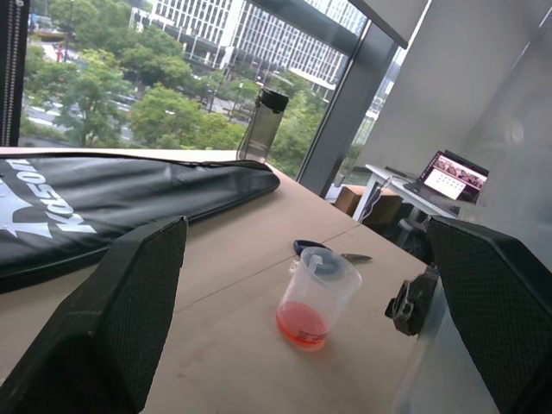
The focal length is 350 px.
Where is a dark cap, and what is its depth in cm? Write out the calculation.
Position in the image: (272, 99)
Opposite edges: (260, 95), (285, 105)
Size in pixels = sqrt((285 - 260)^2 + (105 - 95)^2) = 27 px
Physical size ≈ 6.1 cm
Depth = focal length * physical size / size in pixels = 350 * 6.1 / 27 = 79.1 cm
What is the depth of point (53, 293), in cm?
29.6
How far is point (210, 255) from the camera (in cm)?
44.7
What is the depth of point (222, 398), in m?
0.282
